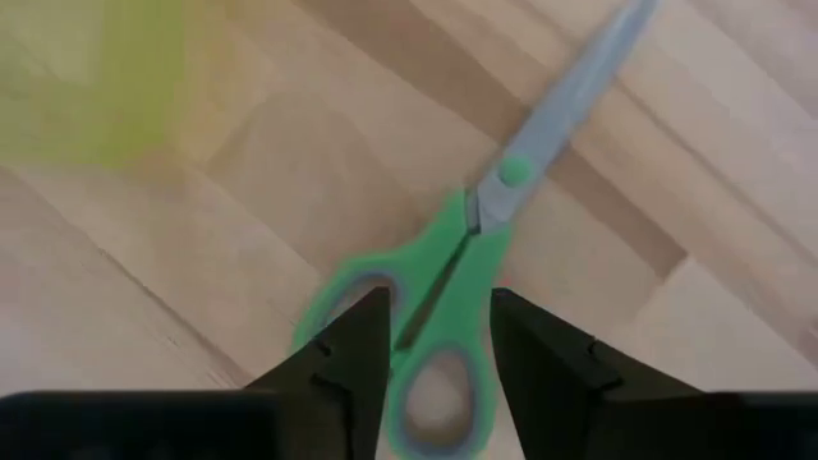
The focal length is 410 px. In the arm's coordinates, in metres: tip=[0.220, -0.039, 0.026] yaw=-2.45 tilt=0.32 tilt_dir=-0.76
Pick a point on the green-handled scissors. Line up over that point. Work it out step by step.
Green-handled scissors: at (467, 276)
Going straight down, the gripper lands at: (441, 282)
Error right in the picture ≈ 0.010 m
Error up in the picture ≈ 0.002 m
Picture right, in the arm's axes = (cos(yaw), sin(yaw)) = (cos(-2.45), sin(-2.45)) = (-0.770, -0.638)
Picture up, in the arm's axes = (-sin(yaw), cos(yaw)) = (0.638, -0.770)
Move = error right · picture right + error up · picture up = 0.010 · (-0.770, -0.638) + 0.002 · (0.638, -0.770) = (-0.006, -0.008) m
Goal = tip + move = (0.220, -0.039) + (-0.006, -0.008) = (0.214, -0.047) m
Distance to move = √((-0.006)² + (-0.008)²) = 0.010 m
Lined up already (within 0.02 m)? 0.010 < 0.02, so yes
